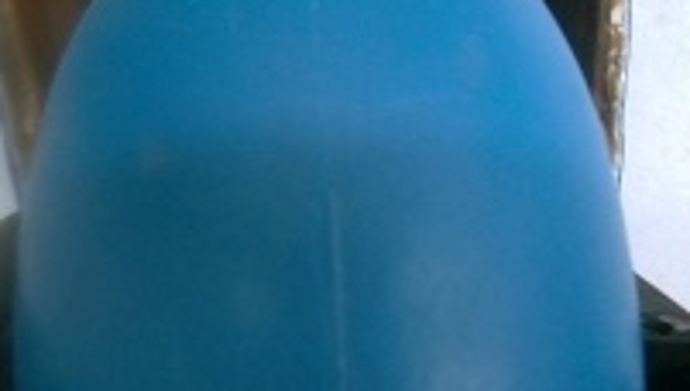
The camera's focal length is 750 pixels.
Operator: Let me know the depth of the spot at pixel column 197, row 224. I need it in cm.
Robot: 6.5
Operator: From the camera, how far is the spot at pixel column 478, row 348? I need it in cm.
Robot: 6.6
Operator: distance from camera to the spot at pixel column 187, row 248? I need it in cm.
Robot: 6.5
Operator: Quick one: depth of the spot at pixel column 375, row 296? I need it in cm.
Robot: 6.5
